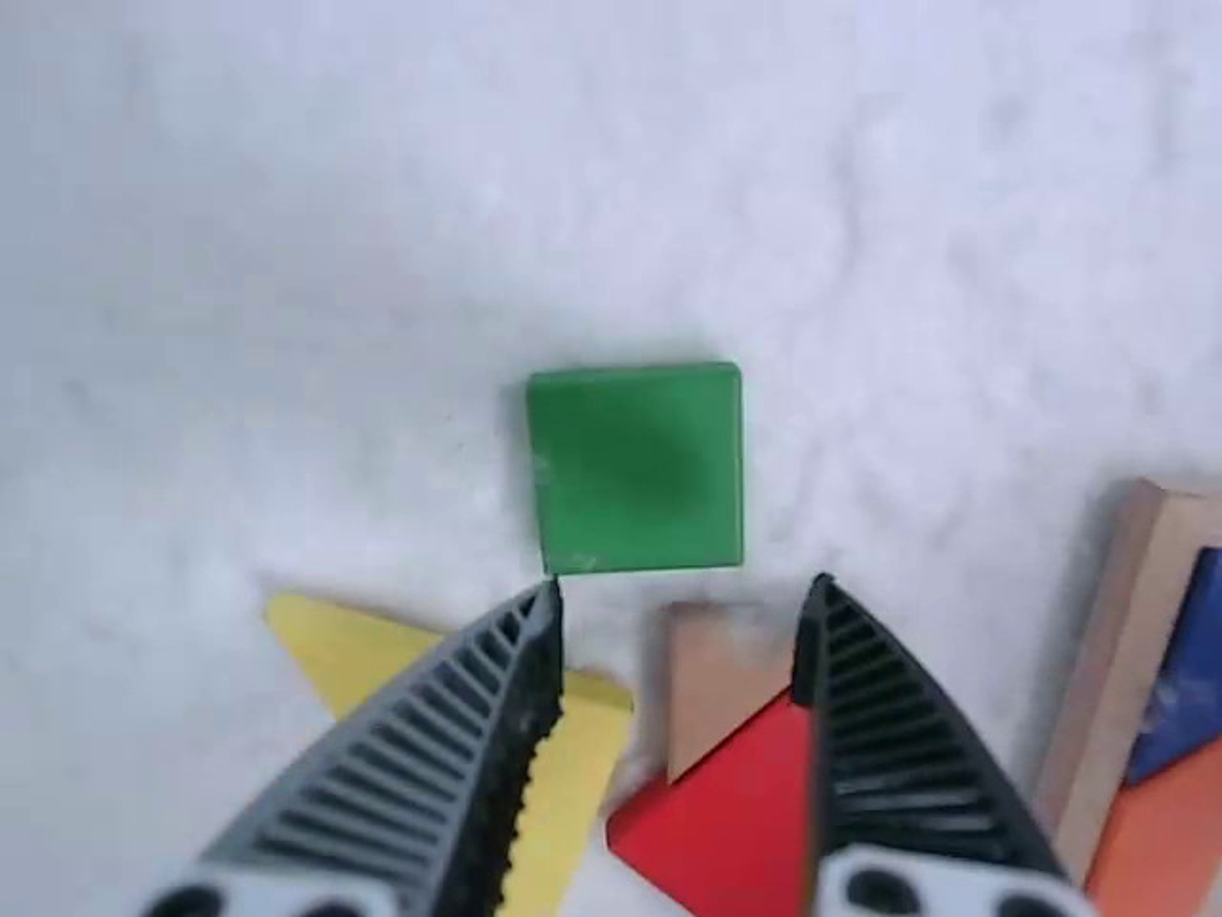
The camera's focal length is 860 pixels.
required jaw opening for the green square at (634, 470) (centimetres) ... 3.6
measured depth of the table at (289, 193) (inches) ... 5.6
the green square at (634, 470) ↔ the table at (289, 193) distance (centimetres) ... 7.3
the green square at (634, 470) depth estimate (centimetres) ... 14.8
